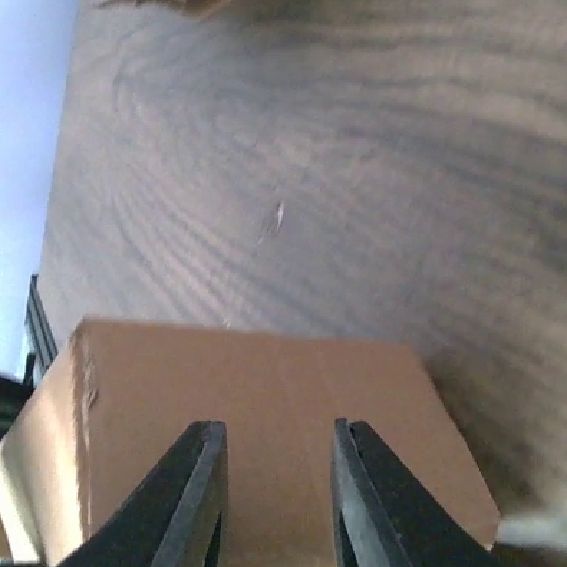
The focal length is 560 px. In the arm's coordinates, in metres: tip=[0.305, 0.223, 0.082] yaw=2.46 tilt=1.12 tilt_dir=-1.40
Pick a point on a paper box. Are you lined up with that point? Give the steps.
Paper box: at (127, 385)
Spot straight below the gripper: (530, 426)
Offset right in the image ≈ -0.031 m
Offset up in the image ≈ 0.010 m
Image right, in the arm's axes = (cos(yaw), sin(yaw)) = (cos(2.46), sin(2.46)) = (-0.777, 0.630)
Image up, in the arm's axes = (-sin(yaw), cos(yaw)) = (-0.630, -0.777)
Move = offset right · image right + offset up · image up = -0.031 · (-0.777, 0.630) + 0.010 · (-0.630, -0.777) = (0.018, -0.027) m
Goal = tip + move = (0.305, 0.223) + (0.018, -0.027) = (0.323, 0.196) m
Length of the move = √(0.018² + (-0.027)²) = 0.032 m
Lined up (within 0.02 m)? 0.032 ≥ 0.02, so no
